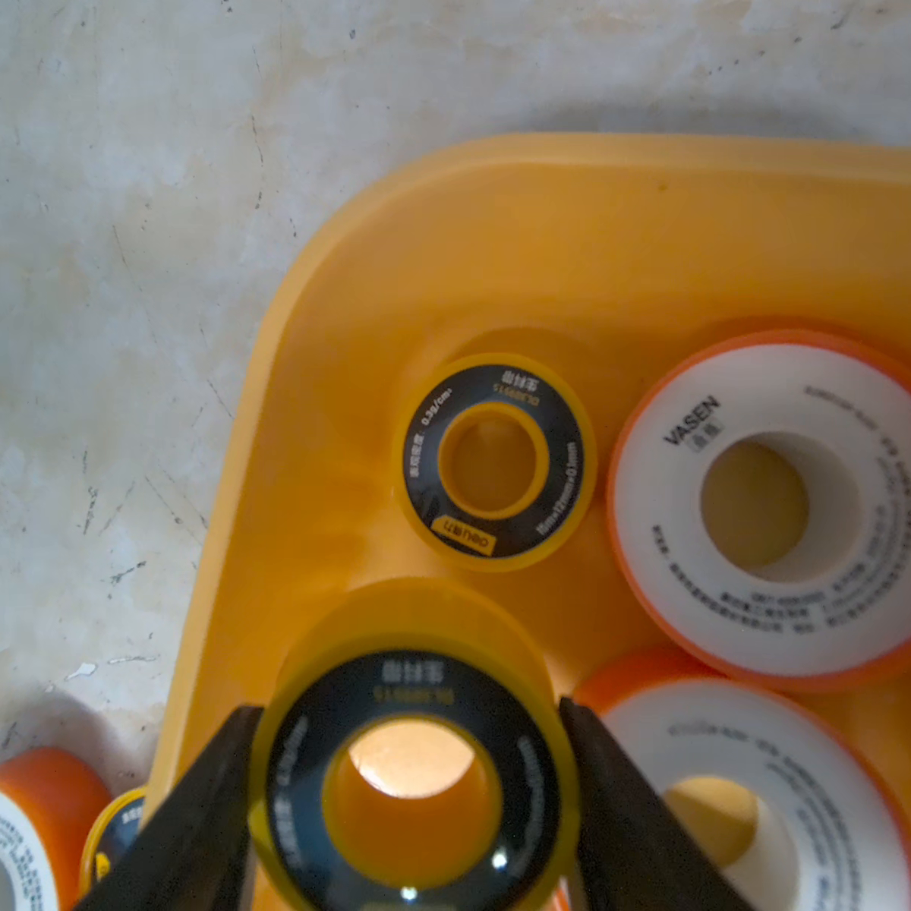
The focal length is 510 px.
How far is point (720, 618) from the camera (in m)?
0.111
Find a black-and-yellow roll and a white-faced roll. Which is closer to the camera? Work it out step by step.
Black-and-yellow roll: at (421, 653), depth ~ 7.3 cm
White-faced roll: at (826, 855), depth ~ 10.1 cm
Comparison: 7.3 < 10.1
Closer to the camera: black-and-yellow roll
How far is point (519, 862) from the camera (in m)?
0.075
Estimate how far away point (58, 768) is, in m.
0.170
